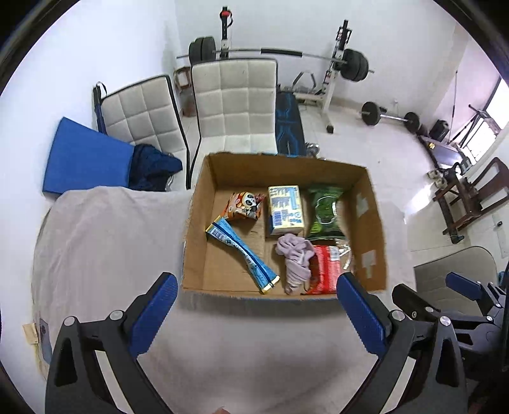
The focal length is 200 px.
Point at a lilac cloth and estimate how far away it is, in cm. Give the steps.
Location: (297, 249)
Endpoints: (290, 233), (302, 283)
Size in pixels = √((302 - 290)² + (283 - 233)²) = 51 px
Physical size ≈ 9.3 cm
Distance = focal length × physical size / size in pixels = 200 × 9.3 / 51 = 36.5 cm
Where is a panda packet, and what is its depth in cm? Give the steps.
Location: (244, 204)
Endpoints: (225, 206), (262, 205)
Size in pixels = √((262 - 225)² + (206 - 205)²) = 37 px
Physical size ≈ 7.0 cm
Distance = focal length × physical size / size in pixels = 200 × 7.0 / 37 = 37.8 cm
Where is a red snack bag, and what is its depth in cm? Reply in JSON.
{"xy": [326, 267], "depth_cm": 32.9}
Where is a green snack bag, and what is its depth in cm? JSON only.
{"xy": [324, 227], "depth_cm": 35.8}
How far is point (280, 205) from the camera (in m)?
0.366
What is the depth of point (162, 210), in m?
0.407
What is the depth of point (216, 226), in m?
0.360
